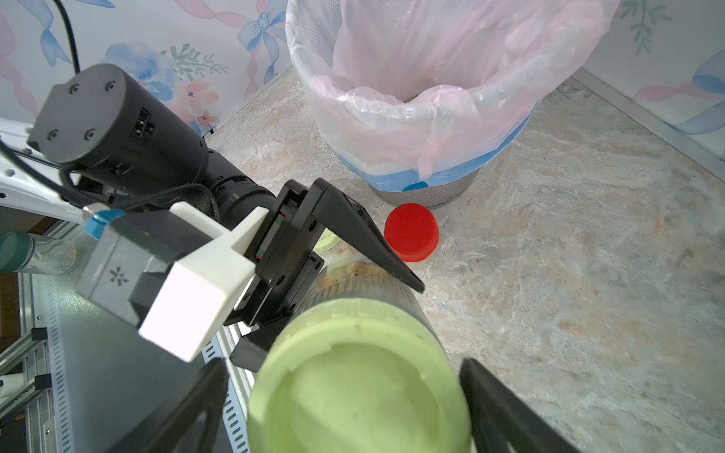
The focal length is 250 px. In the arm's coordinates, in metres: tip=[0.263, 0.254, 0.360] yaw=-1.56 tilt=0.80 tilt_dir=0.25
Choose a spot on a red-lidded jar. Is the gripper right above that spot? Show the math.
Red-lidded jar: pixel (411, 231)
Spot straight below the gripper: (396, 328)
Offset right in the image ~ 0.031 m
Offset up in the image ~ 0.115 m
Image right, in the arm's axes = (cos(yaw), sin(yaw)) = (cos(-1.56), sin(-1.56)) = (0.011, -1.000)
Image up, in the arm's axes = (-sin(yaw), cos(yaw)) = (1.000, 0.011)
Move = offset right * image right + offset up * image up = 0.031 * (0.011, -1.000) + 0.115 * (1.000, 0.011) = (0.115, -0.030) m
Goal = tip + move = (0.263, 0.254) + (0.115, -0.030) = (0.378, 0.224) m
Distance to move = sqrt(0.115**2 + (-0.030)**2) = 0.119 m
Lined up (within 0.02 m)? 0.119 >= 0.02, so no
